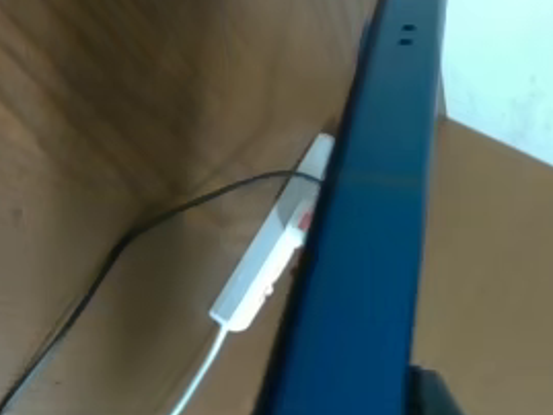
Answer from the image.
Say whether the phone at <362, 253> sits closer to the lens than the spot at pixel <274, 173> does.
yes

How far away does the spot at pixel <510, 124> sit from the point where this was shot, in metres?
0.944 metres

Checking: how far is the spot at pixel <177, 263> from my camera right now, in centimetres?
53.9 centimetres

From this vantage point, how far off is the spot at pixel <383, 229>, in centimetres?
8.5 centimetres

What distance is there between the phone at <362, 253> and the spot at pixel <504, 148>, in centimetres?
100.1 centimetres

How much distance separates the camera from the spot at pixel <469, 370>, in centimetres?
93.4 centimetres

